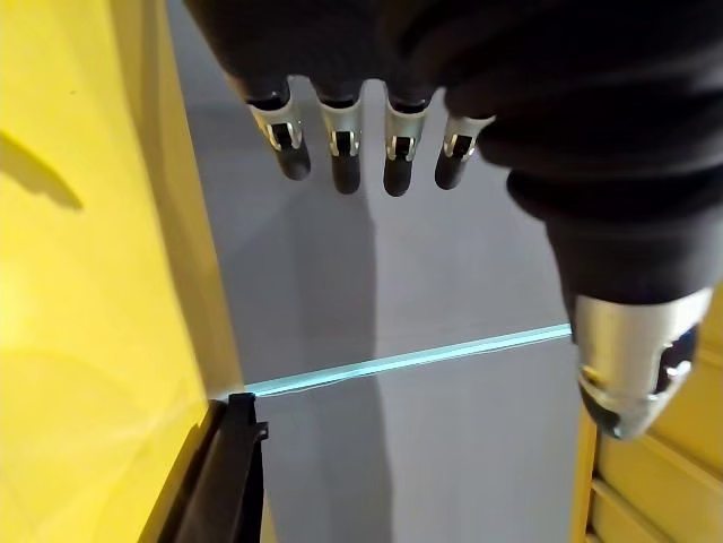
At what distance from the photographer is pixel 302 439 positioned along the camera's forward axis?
0.750 metres

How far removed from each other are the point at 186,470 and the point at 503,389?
2.434 ft

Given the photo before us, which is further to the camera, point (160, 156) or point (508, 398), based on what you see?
point (508, 398)

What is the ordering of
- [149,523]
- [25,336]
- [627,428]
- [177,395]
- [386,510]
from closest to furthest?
[627,428] < [25,336] < [149,523] < [177,395] < [386,510]

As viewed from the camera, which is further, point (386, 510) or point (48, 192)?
point (386, 510)

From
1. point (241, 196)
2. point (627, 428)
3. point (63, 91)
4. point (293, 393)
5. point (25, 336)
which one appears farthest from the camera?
point (293, 393)

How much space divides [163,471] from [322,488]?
26.08 inches

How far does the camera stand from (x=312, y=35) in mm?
68

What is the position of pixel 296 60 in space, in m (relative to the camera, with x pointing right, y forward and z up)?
(-0.015, 0.075, 0.049)

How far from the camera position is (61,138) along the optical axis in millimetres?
154

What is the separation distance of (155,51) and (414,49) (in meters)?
0.353

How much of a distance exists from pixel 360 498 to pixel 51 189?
2.815 ft

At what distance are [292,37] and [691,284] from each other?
0.284 feet

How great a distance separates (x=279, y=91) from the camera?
3.93 inches

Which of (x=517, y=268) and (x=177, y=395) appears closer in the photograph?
(x=177, y=395)

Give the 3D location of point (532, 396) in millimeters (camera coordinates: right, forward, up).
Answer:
(397, 861, -254)

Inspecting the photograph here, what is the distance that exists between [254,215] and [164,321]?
0.406m

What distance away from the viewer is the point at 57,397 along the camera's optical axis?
0.133 m

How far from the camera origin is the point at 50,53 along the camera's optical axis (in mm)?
150

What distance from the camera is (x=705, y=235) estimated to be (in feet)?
0.179

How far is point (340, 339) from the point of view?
2.354 ft

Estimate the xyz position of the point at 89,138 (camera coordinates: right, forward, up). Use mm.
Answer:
(-141, 178, 77)

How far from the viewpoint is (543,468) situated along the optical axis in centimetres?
93.5
